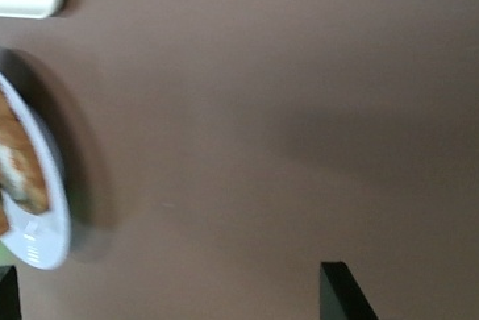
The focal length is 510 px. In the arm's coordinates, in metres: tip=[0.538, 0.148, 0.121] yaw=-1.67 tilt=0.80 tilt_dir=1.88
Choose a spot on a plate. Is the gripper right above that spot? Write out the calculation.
Plate: at (40, 237)
Where the gripper would land: (353, 133)
Offset right in the picture: about -0.283 m
Offset up in the picture: about -0.202 m
Picture right, in the arm's axes = (cos(yaw), sin(yaw)) = (cos(-1.67), sin(-1.67)) = (-0.099, -0.995)
Picture up, in the arm's axes = (-sin(yaw), cos(yaw)) = (0.995, -0.099)
Move = offset right * picture right + offset up * picture up = -0.283 * (-0.099, -0.995) + (-0.202) * (0.995, -0.099) = (-0.173, 0.302) m
Target = tip + move = (0.538, 0.148) + (-0.173, 0.302) = (0.365, 0.450) m
Distance to move = sqrt((-0.173)^2 + 0.302^2) = 0.348 m
Lined up (within 0.02 m)? 0.348 >= 0.02, so no
